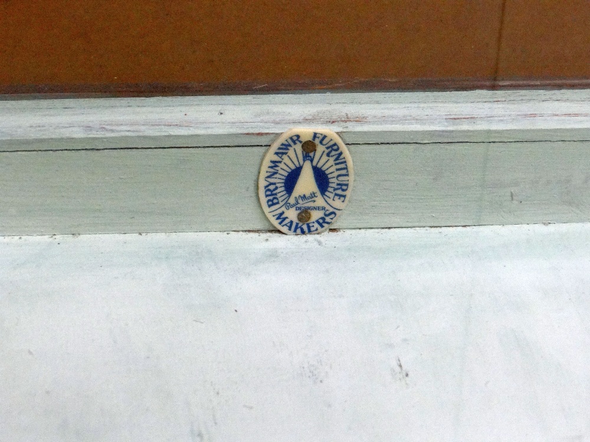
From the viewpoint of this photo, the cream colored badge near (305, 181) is 274 millimetres away.
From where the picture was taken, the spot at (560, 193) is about 283 millimetres away.
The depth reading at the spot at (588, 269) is 269 millimetres.
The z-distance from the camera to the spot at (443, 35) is 268 millimetres.
